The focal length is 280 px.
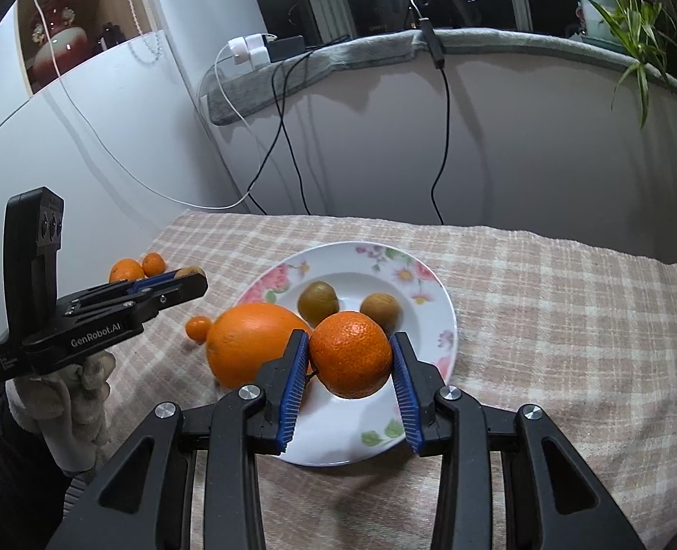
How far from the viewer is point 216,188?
588 mm

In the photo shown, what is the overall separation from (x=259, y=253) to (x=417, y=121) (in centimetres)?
28.0

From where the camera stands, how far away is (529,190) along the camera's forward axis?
332 millimetres

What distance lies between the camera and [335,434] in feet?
0.502

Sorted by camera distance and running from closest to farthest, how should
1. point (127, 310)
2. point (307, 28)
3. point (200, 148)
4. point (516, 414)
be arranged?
1. point (516, 414)
2. point (127, 310)
3. point (200, 148)
4. point (307, 28)

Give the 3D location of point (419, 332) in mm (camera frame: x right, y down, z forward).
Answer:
(55, 39, 186)

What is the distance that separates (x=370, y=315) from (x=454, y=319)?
0.196 ft

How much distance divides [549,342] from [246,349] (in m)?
0.208

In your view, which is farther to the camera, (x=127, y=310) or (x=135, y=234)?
(x=135, y=234)

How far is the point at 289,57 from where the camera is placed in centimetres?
36.9

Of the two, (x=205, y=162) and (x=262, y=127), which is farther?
(x=205, y=162)

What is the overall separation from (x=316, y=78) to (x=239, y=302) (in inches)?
13.13

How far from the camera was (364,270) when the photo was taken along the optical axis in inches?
9.27

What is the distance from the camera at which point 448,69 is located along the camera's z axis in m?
0.265

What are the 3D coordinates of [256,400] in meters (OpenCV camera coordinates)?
(-0.024, 0.037, 0.076)

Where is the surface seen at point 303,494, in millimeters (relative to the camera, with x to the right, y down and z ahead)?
(-23, 140, 140)

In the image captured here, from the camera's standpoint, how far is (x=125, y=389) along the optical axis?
0.770ft

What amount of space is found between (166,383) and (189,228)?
299mm

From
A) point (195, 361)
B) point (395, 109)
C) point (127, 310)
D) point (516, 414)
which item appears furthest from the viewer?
point (395, 109)

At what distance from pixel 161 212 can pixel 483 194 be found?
0.587 meters

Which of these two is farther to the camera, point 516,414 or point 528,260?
point 528,260

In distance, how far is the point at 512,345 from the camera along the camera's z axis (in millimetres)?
174

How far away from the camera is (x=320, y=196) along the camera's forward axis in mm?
542
